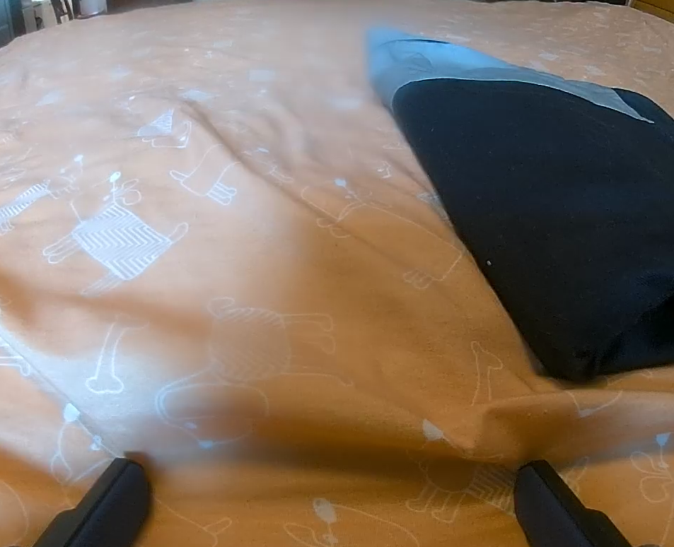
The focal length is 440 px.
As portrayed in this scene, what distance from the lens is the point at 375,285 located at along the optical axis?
17.1 cm

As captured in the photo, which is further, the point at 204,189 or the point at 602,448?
the point at 204,189

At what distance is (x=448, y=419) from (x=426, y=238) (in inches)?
4.23

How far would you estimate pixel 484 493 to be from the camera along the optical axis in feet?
0.345

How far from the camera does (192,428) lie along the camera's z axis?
0.108 meters

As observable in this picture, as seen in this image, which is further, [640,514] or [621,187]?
[621,187]

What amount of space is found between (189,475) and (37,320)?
0.279 ft

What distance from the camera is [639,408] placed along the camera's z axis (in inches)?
4.02

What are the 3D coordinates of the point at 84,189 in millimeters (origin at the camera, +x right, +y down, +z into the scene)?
(-144, -55, 219)

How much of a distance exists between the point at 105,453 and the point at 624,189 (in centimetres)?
25.6

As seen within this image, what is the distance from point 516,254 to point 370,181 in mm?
97

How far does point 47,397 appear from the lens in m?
0.116

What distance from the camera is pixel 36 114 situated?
33.3cm

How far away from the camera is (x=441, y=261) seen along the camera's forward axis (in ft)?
0.629

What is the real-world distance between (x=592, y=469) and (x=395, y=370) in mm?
72

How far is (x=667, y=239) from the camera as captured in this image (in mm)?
161

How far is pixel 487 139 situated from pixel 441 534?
21.6 cm

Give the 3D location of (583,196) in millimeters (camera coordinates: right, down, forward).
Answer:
(122, -43, 190)

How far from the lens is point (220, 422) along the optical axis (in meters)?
0.109

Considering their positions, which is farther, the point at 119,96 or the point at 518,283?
the point at 119,96

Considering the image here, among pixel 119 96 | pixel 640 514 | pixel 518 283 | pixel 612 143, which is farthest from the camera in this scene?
pixel 119 96

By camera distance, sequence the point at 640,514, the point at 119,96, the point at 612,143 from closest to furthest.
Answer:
the point at 640,514
the point at 612,143
the point at 119,96

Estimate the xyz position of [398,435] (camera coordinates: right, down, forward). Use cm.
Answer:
(1.6, 4.2, 10.8)
